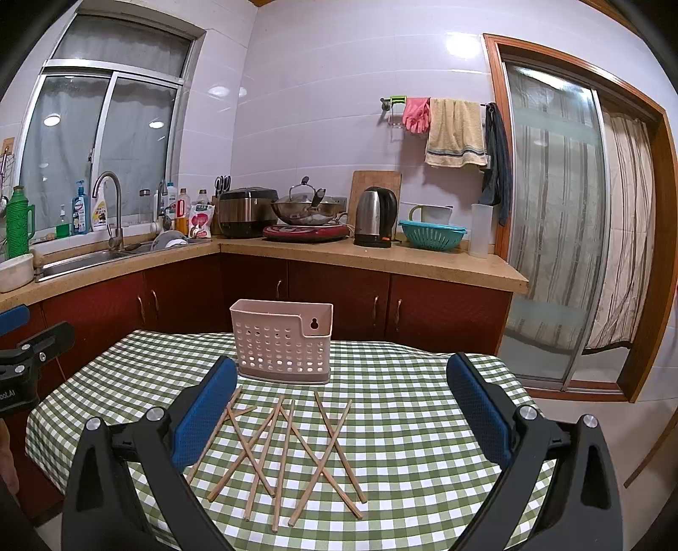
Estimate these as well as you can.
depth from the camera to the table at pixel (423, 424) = 36.8 centimetres.
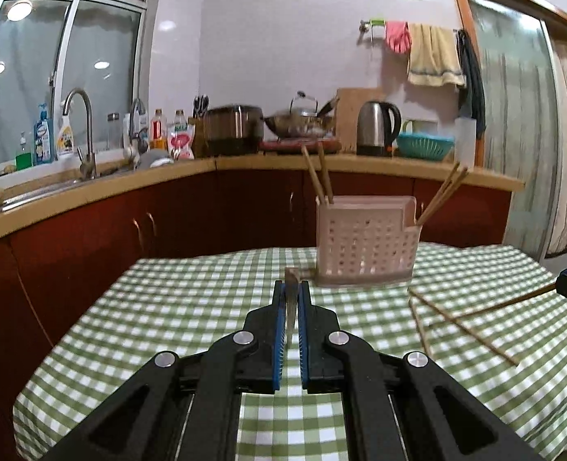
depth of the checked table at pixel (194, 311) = 36.0 centimetres.
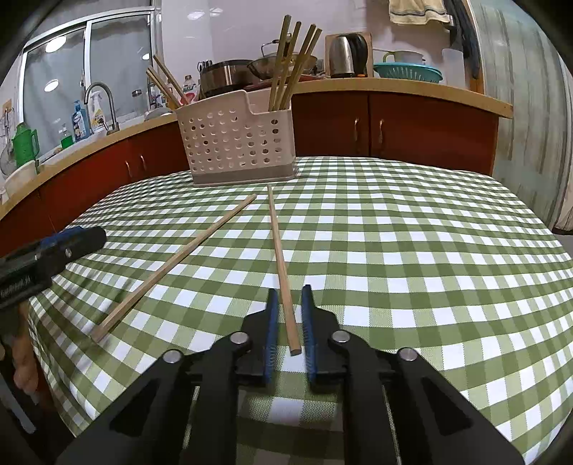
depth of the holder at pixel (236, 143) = 29.3 centimetres.
